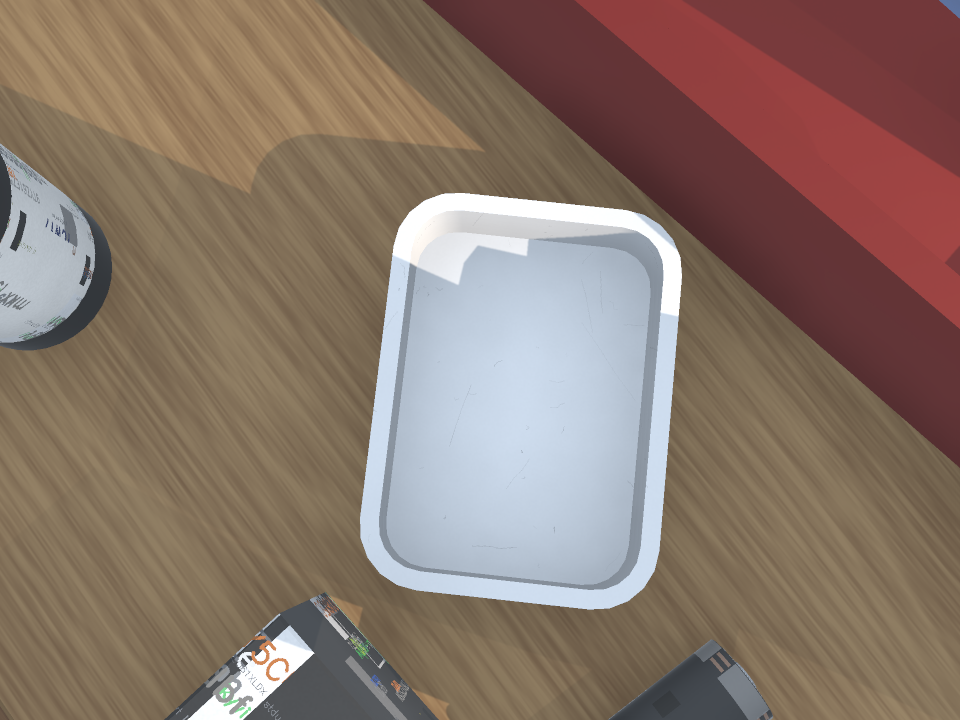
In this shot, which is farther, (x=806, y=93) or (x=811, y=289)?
(x=806, y=93)

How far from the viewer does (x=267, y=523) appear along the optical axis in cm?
31.9

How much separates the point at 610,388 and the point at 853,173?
0.332 ft

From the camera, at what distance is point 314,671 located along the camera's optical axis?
24.0cm

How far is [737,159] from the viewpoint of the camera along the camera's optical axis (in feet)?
0.876

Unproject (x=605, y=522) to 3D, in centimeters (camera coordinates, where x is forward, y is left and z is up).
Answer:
(31.6, -3.7, -4.8)

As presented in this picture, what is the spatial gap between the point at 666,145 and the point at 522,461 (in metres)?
0.100

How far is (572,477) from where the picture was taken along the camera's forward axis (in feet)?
1.043

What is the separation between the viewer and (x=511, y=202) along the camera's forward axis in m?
0.306

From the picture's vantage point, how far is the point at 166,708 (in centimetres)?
31.1

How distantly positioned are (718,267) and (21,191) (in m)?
0.198

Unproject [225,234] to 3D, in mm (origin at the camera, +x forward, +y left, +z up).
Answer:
(332, 79, 39)

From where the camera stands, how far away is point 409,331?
32.4 cm

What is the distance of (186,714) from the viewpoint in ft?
0.782

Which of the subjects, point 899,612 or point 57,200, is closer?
point 57,200

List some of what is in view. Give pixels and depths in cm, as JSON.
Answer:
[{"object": "tray", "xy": [523, 402], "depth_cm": 32.1}]

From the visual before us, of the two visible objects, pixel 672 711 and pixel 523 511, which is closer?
pixel 672 711

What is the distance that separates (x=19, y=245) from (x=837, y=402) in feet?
0.764
